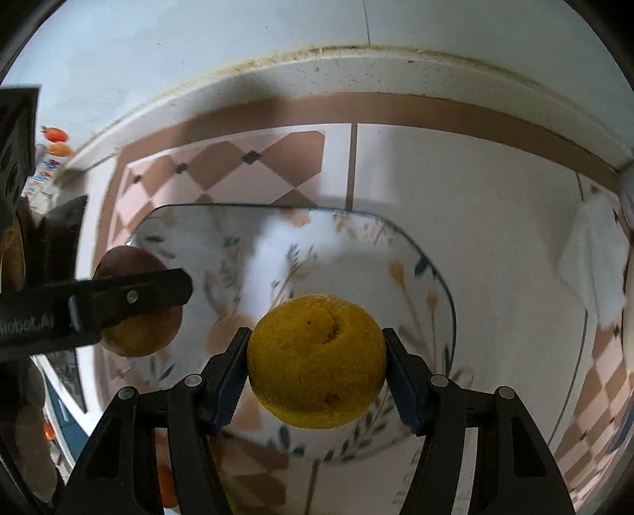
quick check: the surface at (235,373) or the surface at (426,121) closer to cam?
The surface at (235,373).
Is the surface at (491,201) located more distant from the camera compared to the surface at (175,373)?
No.
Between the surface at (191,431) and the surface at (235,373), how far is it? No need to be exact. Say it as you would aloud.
Three centimetres.
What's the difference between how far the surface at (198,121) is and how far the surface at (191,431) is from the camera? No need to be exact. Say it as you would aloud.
Sixteen centimetres.
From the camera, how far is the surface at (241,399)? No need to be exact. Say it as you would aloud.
Sixteen centimetres.
